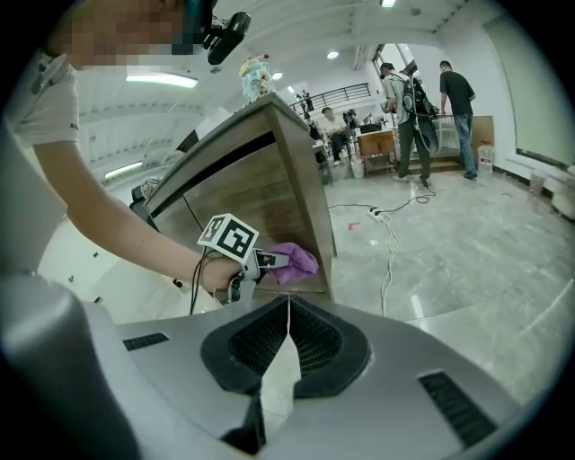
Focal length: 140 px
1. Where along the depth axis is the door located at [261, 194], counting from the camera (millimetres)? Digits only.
306
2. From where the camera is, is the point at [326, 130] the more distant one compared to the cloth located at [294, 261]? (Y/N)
Y
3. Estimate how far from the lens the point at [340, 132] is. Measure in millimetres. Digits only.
2336
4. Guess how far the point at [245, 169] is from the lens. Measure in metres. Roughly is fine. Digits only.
0.28
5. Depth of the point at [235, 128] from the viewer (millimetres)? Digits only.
236
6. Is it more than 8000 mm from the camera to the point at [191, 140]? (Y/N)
N
